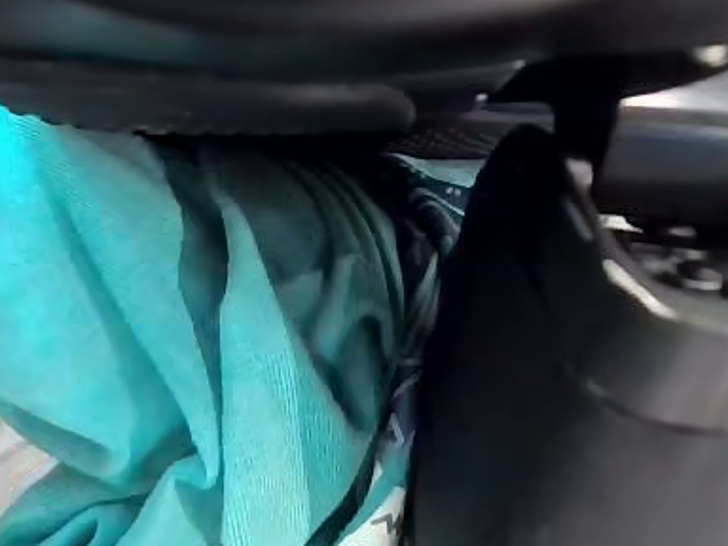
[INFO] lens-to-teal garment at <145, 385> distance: 0.081 metres.
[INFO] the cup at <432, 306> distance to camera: No cup visible.
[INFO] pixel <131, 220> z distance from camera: 0.075 metres.
